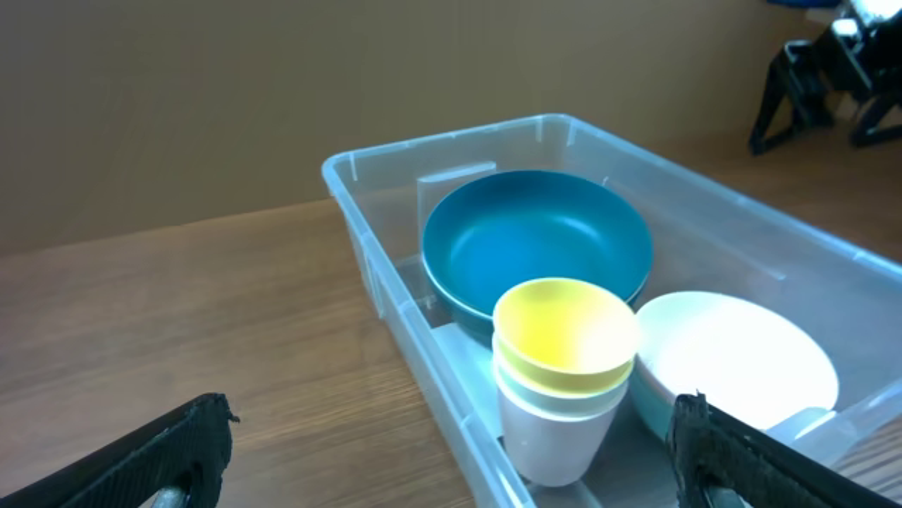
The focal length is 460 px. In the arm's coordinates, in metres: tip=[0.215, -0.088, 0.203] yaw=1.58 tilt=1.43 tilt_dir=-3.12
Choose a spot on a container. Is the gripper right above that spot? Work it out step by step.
Container: at (734, 249)
Going straight down, the gripper lands: below the picture
Error right in the picture ≈ 0.210 m
Error up in the picture ≈ 0.229 m
Picture right, in the arm's axes = (cos(yaw), sin(yaw)) = (cos(1.58), sin(1.58)) = (-0.009, 1.000)
Picture up, in the arm's axes = (-sin(yaw), cos(yaw)) = (-1.000, -0.009)
Move = error right × picture right + error up × picture up = 0.210 × (-0.009, 1.000) + 0.229 × (-1.000, -0.009) = (-0.231, 0.208) m
Goal = tip + move = (0.215, -0.088) + (-0.231, 0.208) = (-0.016, 0.120) m
Length of the move = √((-0.231)² + 0.208²) = 0.311 m
Lined up (within 0.02 m)? 0.311 ≥ 0.02, so no
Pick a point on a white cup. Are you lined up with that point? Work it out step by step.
White cup: at (553, 439)
Going straight down, the gripper lands: below the picture
Error right in the picture ≈ 0.051 m
Error up in the picture ≈ 0.089 m
Picture right, in the arm's axes = (cos(yaw), sin(yaw)) = (cos(1.58), sin(1.58)) = (-0.009, 1.000)
Picture up, in the arm's axes = (-sin(yaw), cos(yaw)) = (-1.000, -0.009)
Move = error right × picture right + error up × picture up = 0.051 × (-0.009, 1.000) + 0.089 × (-1.000, -0.009) = (-0.089, 0.050) m
Goal = tip + move = (0.215, -0.088) + (-0.089, 0.050) = (0.126, -0.038) m
Length of the move = √((-0.089)² + 0.050²) = 0.102 m
Lined up (within 0.02 m)? 0.102 ≥ 0.02, so no
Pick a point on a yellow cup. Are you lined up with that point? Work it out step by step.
Yellow cup: at (568, 332)
Going straight down, the gripper lands: below the picture
Error right in the picture ≈ 0.065 m
Error up in the picture ≈ 0.138 m
Picture right, in the arm's axes = (cos(yaw), sin(yaw)) = (cos(1.58), sin(1.58)) = (-0.009, 1.000)
Picture up, in the arm's axes = (-sin(yaw), cos(yaw)) = (-1.000, -0.009)
Move = error right × picture right + error up × picture up = 0.065 × (-0.009, 1.000) + 0.138 × (-1.000, -0.009) = (-0.139, 0.064) m
Goal = tip + move = (0.215, -0.088) + (-0.139, 0.064) = (0.076, -0.024) m
Length of the move = √((-0.139)² + 0.064²) = 0.153 m
Lined up (within 0.02 m)? 0.153 ≥ 0.02, so no
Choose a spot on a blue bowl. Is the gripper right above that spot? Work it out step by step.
Blue bowl: at (524, 226)
Going straight down, the gripper lands: below the picture
Error right in the picture ≈ 0.068 m
Error up in the picture ≈ 0.346 m
Picture right, in the arm's axes = (cos(yaw), sin(yaw)) = (cos(1.58), sin(1.58)) = (-0.009, 1.000)
Picture up, in the arm's axes = (-sin(yaw), cos(yaw)) = (-1.000, -0.009)
Move = error right × picture right + error up × picture up = 0.068 × (-0.009, 1.000) + 0.346 × (-1.000, -0.009) = (-0.347, 0.065) m
Goal = tip + move = (0.215, -0.088) + (-0.347, 0.065) = (-0.132, -0.023) m
Length of the move = √((-0.347)² + 0.065²) = 0.353 m
Lined up (within 0.02 m)? 0.353 ≥ 0.02, so no
